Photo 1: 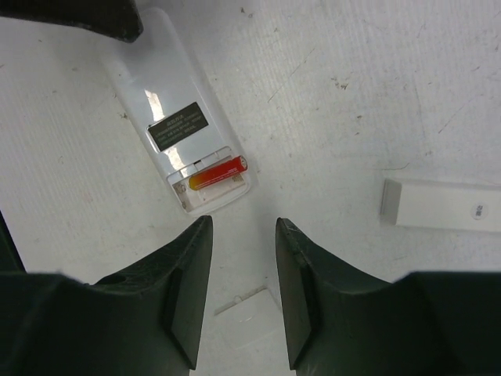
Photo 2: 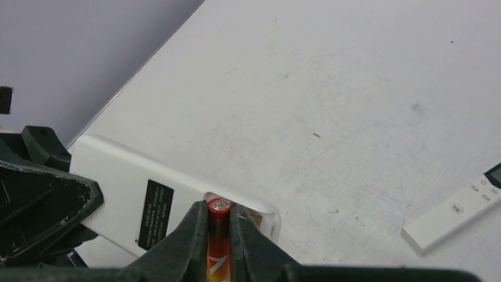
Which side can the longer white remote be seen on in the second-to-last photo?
Right.

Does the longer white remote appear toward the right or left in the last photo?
Right.

